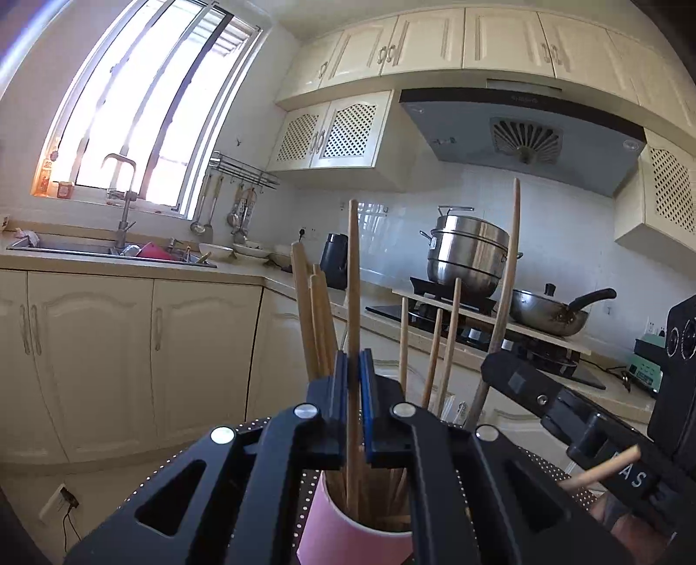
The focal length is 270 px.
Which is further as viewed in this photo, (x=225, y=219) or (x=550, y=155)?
(x=225, y=219)

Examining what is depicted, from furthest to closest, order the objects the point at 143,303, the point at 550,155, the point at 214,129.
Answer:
the point at 214,129, the point at 550,155, the point at 143,303

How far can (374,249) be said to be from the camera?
135.8 centimetres

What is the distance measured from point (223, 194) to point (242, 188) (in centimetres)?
12.3

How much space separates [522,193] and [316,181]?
105.9 centimetres

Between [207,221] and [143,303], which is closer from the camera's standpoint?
[143,303]

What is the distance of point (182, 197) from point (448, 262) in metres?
1.26

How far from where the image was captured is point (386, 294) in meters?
1.21

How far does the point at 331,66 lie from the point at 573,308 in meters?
1.47

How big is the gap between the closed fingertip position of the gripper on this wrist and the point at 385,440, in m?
0.06

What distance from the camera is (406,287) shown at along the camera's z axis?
1256 mm

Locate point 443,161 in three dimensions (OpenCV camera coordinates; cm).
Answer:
(45.2, -62.7, 113.7)

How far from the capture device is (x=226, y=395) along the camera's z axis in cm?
90.8

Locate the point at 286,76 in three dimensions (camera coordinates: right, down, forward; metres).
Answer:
(-0.391, -1.315, 1.218)

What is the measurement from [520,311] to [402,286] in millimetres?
659

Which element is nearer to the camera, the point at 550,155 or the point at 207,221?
the point at 550,155

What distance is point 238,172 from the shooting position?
4.066ft

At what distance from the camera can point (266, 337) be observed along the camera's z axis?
37.28 inches

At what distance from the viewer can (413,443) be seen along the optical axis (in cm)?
6.4

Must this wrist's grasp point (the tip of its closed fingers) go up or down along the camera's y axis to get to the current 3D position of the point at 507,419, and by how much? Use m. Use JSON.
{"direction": "down", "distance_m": 0.262}

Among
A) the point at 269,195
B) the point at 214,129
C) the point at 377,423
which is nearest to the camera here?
the point at 377,423

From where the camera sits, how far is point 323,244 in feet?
5.04

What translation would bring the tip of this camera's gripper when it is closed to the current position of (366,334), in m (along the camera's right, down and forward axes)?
(0.042, 0.080, 0.580)

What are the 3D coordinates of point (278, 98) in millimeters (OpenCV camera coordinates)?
(-420, -1131, 1230)

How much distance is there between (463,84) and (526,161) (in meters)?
0.39

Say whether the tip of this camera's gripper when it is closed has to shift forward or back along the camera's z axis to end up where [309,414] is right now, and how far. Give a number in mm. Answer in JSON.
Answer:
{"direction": "back", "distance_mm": 56}

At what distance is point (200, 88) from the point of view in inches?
37.11
